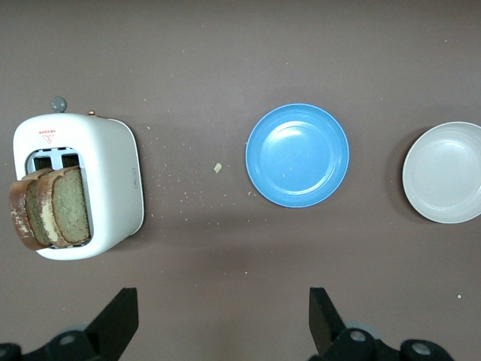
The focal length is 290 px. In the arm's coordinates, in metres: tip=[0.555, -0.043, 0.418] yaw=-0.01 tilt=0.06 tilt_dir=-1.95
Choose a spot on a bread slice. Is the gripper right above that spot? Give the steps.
Bread slice: at (61, 197)
Going straight down, the gripper lands at: (242, 185)
Offset right in the picture: about -0.238 m
Offset up in the picture: about 0.018 m (measured in the arm's xy plane; from this camera angle, the point appears below the landing spot)
Picture right, in the arm's axes = (cos(yaw), sin(yaw)) = (cos(-0.01), sin(-0.01)) = (1.000, -0.010)
Picture up, in the arm's axes = (-sin(yaw), cos(yaw)) = (0.010, 1.000)
Move = offset right * picture right + offset up * picture up = -0.238 * (1.000, -0.010) + 0.018 * (0.010, 1.000) = (-0.238, 0.020) m
New position = tip + move = (0.555, -0.043) + (-0.238, 0.020) = (0.317, -0.023) m
Distance to move = sqrt((-0.238)^2 + 0.020^2) = 0.239 m
Lined up (within 0.02 m)? 0.239 >= 0.02, so no
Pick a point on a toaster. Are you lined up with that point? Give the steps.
Toaster: at (58, 141)
Going straight down, the gripper lands at: (242, 185)
Offset right in the picture: about -0.262 m
Offset up in the picture: about 0.092 m
Picture right, in the arm's axes = (cos(yaw), sin(yaw)) = (cos(-0.01), sin(-0.01)) = (1.000, -0.010)
Picture up, in the arm's axes = (-sin(yaw), cos(yaw)) = (0.010, 1.000)
Move = offset right * picture right + offset up * picture up = -0.262 * (1.000, -0.010) + 0.092 * (0.010, 1.000) = (-0.261, 0.095) m
New position = tip + move = (0.555, -0.043) + (-0.261, 0.095) = (0.294, 0.052) m
Distance to move = sqrt((-0.261)^2 + 0.095^2) = 0.278 m
Lined up (within 0.02 m)? 0.278 >= 0.02, so no
